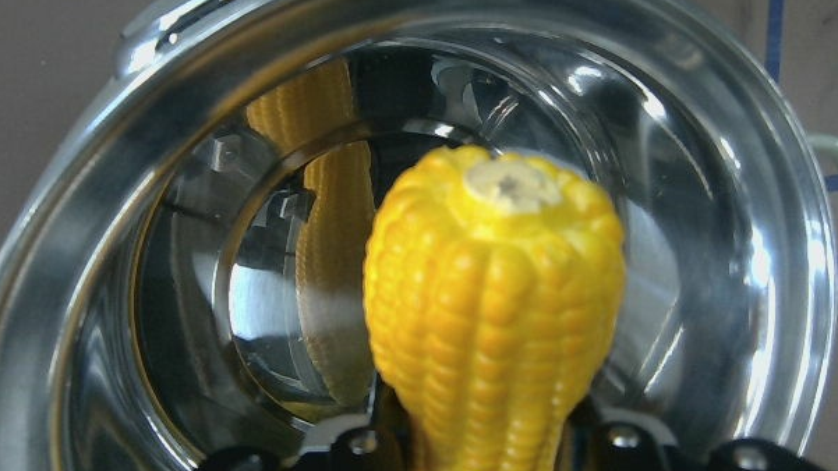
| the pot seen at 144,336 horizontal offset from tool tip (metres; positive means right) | -0.107 |
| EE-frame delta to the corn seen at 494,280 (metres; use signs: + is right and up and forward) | [0.000, 0.040, -0.043] |
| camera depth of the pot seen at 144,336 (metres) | 0.219 |
